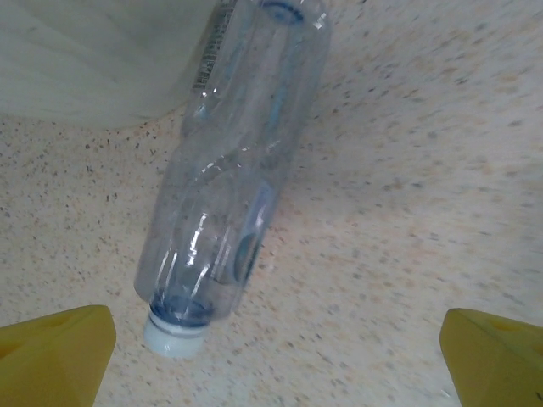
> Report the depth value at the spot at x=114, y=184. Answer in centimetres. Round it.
22 centimetres
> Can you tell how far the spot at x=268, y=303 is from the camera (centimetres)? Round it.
19 centimetres
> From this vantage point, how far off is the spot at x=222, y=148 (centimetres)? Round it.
15 centimetres
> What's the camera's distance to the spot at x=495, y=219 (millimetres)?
156 millimetres
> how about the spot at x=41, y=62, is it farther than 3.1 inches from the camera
yes
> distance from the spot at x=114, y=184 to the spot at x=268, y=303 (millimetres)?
128 millimetres
